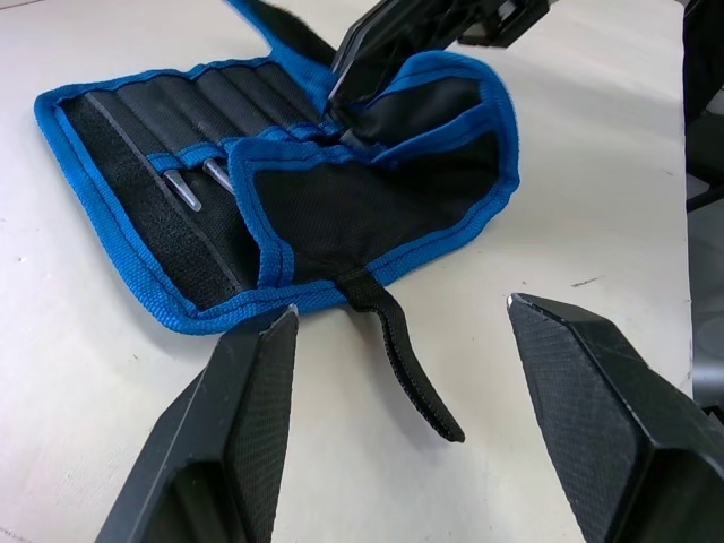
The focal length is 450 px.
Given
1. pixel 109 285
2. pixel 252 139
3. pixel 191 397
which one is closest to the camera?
pixel 191 397

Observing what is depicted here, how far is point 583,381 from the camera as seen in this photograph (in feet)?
0.229

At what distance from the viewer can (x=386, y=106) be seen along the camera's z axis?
19.0 cm

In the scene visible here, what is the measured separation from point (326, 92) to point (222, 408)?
0.555 ft

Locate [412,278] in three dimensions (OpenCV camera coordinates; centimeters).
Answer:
(1.8, 0.3, 16.1)

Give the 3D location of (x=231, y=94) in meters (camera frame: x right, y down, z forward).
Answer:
(-0.063, -0.083, 0.211)

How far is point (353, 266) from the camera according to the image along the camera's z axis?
156 millimetres

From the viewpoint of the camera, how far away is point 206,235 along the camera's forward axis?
14.9 cm

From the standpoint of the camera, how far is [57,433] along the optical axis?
0.105 metres

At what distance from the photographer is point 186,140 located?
181 mm

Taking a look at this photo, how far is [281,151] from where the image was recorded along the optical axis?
0.175 meters

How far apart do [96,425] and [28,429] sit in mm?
15

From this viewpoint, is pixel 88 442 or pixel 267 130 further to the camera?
pixel 267 130

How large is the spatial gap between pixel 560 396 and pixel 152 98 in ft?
0.665

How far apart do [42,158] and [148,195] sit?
0.043m

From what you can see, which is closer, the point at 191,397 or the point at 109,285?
the point at 191,397

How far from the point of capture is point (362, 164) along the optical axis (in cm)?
19.5

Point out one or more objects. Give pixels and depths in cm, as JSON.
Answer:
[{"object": "loose black strap", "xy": [402, 361], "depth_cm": 12.9}]
